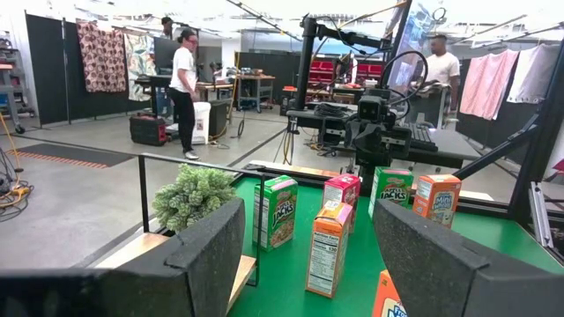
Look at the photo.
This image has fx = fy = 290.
How much higher or lower than the tool line is the orange cereal box @ <386, 303>, as seen by the wrist camera? Report lengths in cm. 17.9 down
Determine if the end effector, advanced 9 cm along its pointing direction, would still be short of the orange cereal box @ <386, 303>. yes
hmm, the orange cereal box @ <386, 303>... left of my hand or right? right
